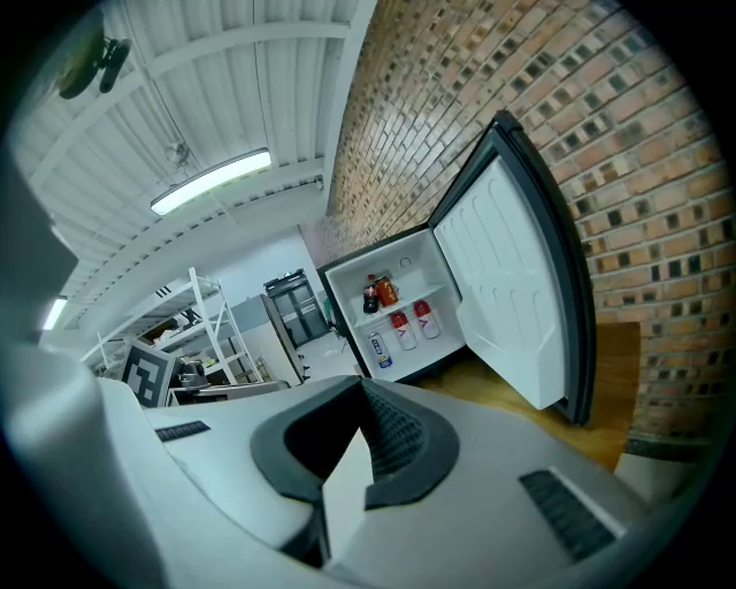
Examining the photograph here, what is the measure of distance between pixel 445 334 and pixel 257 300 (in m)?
3.151

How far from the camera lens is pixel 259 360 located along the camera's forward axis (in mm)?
2614

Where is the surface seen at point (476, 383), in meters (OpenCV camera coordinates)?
(0.319, 0.276, 0.406)

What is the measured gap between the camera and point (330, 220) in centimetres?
257.2

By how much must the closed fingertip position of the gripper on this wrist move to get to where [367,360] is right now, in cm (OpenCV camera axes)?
(1.6, 19.1, 43.9)

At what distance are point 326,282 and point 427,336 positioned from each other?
47.5cm

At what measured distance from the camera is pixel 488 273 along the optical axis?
330mm

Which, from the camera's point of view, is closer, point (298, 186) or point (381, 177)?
point (381, 177)

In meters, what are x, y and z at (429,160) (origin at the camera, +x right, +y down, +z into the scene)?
(0.321, -0.622, 0.717)

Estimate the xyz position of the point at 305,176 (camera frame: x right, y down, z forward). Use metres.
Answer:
(-0.772, -1.436, 1.985)

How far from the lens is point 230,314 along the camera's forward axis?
1830mm

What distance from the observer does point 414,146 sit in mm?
746

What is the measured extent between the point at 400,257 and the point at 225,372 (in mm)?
1803

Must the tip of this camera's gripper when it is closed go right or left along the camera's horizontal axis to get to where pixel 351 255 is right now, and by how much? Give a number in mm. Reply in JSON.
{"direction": "left", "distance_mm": 35}

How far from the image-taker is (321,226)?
326.7cm

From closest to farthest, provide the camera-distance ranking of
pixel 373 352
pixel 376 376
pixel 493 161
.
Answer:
pixel 493 161 < pixel 376 376 < pixel 373 352

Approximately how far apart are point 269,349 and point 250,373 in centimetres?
57.5

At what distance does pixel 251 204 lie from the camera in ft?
6.908

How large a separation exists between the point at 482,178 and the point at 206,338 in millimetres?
3377

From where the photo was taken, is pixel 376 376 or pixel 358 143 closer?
pixel 376 376

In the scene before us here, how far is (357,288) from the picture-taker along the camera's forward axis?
73.5 centimetres

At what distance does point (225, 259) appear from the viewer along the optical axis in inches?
167.48

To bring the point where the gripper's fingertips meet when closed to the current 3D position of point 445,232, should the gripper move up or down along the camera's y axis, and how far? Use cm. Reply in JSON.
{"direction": "up", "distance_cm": 20.4}

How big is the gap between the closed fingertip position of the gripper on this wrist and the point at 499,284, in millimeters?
347

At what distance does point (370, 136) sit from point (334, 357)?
12.823 feet

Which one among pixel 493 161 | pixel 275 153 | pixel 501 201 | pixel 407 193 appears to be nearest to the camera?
pixel 493 161

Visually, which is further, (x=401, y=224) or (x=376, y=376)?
(x=401, y=224)
